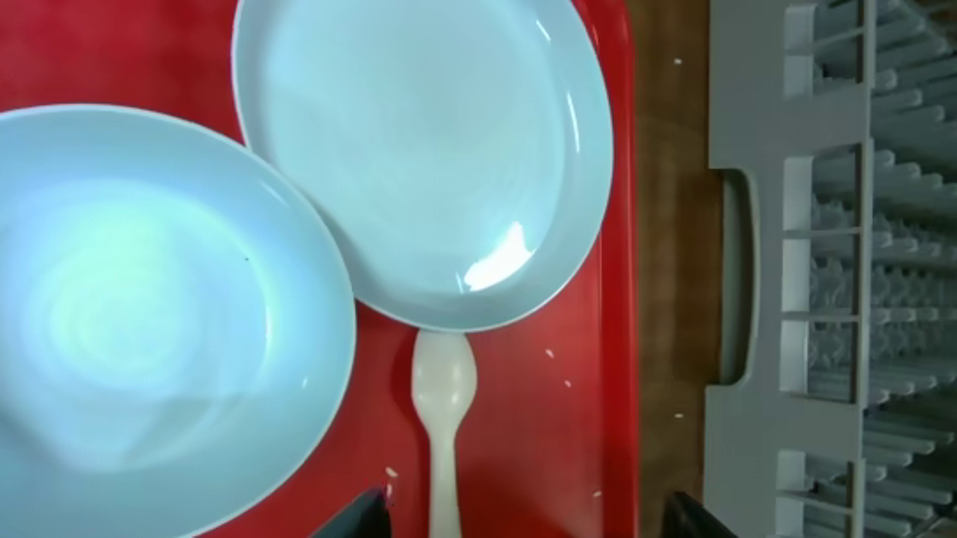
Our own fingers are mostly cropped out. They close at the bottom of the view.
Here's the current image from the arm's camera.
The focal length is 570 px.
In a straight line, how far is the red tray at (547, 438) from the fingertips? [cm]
21.6
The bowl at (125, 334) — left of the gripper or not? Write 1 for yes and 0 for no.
1
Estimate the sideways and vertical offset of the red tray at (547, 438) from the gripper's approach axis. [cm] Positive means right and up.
(1.0, -12.2)
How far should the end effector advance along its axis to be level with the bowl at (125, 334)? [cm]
9.5
